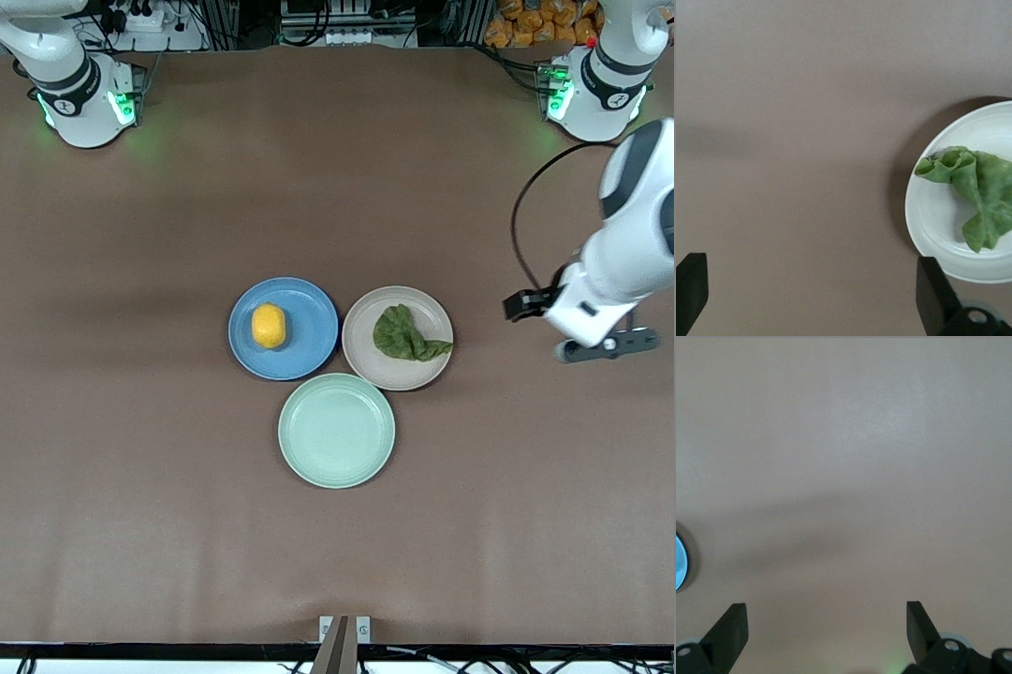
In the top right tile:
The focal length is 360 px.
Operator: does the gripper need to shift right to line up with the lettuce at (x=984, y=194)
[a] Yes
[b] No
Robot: [a] Yes
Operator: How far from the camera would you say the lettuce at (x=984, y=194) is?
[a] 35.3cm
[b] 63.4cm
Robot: [a] 35.3cm
